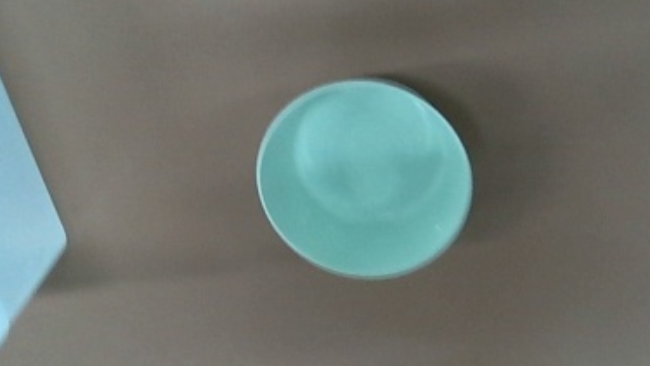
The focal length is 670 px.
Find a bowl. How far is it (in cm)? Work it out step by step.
Position in the image: (363, 165)
Opposite edges: (257, 179), (470, 179)
Size in the image = 470 - 257 = 213 px
True size: about 12.5 cm
Distance = focal length * true size / size in the image = 670 * 12.5 / 213 = 39.3 cm
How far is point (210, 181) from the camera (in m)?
0.431
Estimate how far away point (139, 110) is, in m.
0.410
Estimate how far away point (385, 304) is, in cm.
46.9
